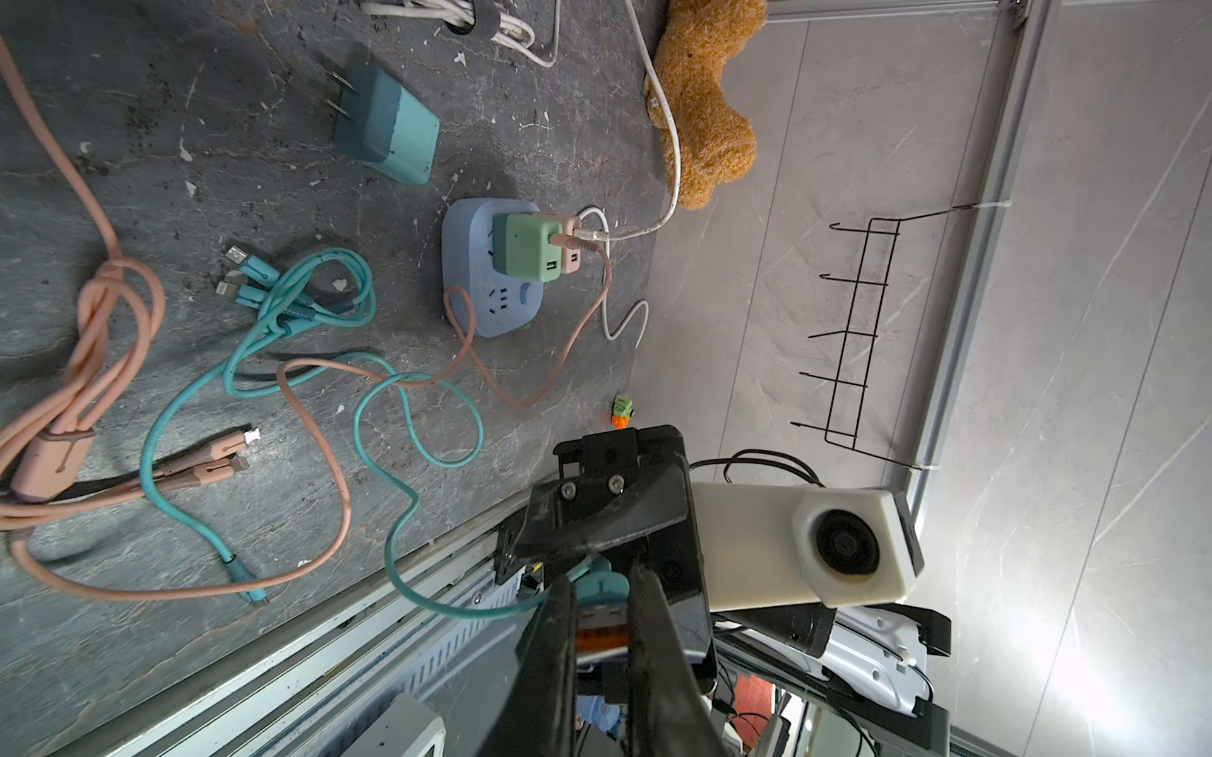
**Question:** A list sorted from nearest to farthest from the camera puts the blue power strip before the loose teal adapter at pixel (386, 127). Is that order wrong or correct? Return JSON.
**Answer:** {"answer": "wrong"}

**Question:** If the image is covered over from the bottom upward, is the loose teal adapter at pixel (386, 127) hidden before the blue power strip? Return JSON.
**Answer:** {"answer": "no"}

